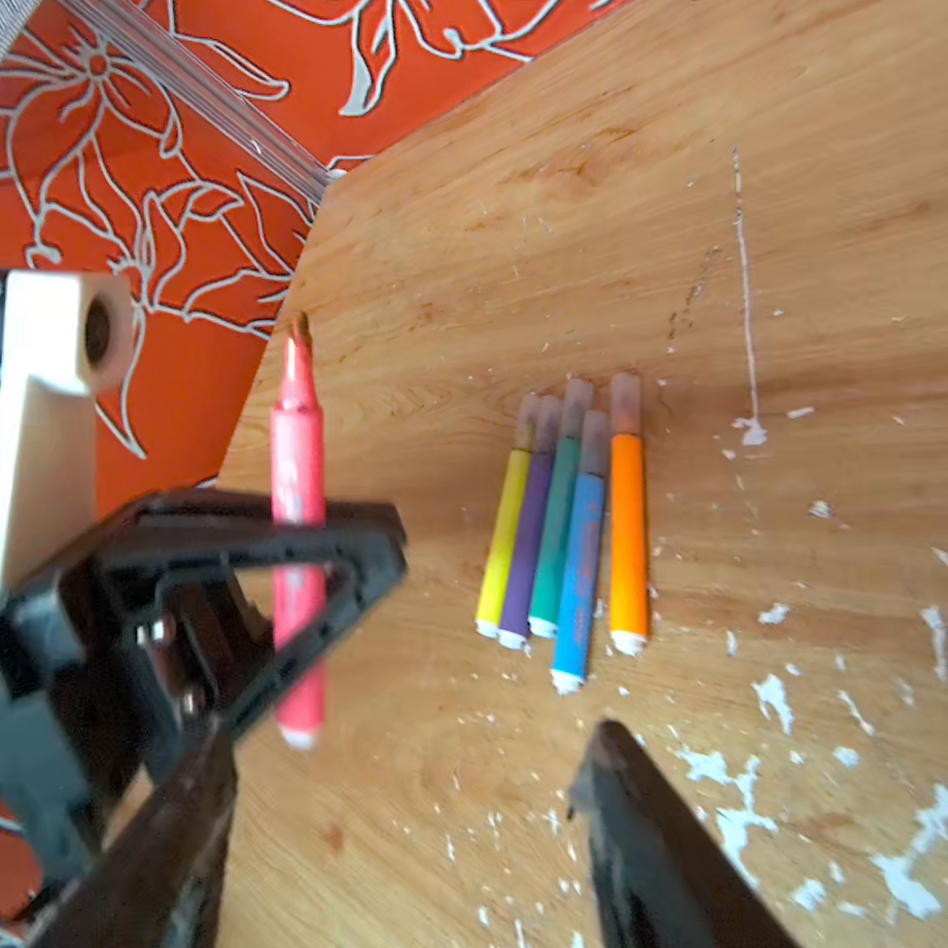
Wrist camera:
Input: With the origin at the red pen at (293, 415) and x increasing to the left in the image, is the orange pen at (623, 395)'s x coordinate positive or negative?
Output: negative
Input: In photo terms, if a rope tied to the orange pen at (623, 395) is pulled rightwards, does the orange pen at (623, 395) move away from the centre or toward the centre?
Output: away from the centre
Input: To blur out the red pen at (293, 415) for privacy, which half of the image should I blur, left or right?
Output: left
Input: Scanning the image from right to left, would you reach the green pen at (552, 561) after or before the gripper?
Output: before
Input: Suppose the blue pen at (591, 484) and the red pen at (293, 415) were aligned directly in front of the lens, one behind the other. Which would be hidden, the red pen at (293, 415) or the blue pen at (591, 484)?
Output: the blue pen
